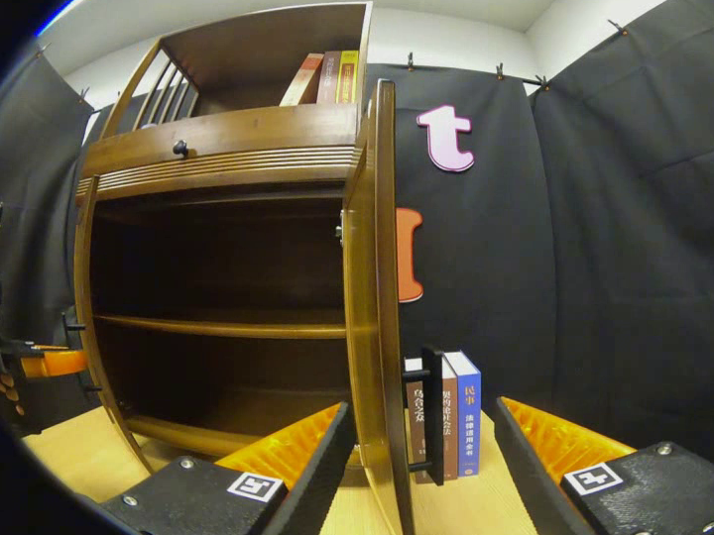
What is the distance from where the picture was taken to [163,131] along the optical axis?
17.69 inches

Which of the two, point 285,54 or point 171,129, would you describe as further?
point 285,54

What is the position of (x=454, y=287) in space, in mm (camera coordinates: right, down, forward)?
(303, 74, 954)

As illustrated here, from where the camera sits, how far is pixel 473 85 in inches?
40.16

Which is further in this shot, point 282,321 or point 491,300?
point 491,300

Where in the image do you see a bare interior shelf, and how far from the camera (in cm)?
(220, 324), 47.7 cm

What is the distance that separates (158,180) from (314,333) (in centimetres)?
38.3

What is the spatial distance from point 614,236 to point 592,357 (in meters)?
0.426

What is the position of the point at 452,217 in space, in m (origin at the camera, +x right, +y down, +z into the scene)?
(0.303, -0.182, 0.969)

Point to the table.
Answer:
[458, 527]

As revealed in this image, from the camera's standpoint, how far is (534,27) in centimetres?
146.1

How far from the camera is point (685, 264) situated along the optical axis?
17.10 inches

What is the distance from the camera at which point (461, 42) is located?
1.582m

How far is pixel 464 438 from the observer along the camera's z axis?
0.478 m

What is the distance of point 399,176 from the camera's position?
992 mm

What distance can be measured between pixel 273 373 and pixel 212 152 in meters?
0.674

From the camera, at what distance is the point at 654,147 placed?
492 millimetres

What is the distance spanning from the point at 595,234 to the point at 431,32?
1.966 meters

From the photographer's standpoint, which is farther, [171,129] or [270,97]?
[270,97]
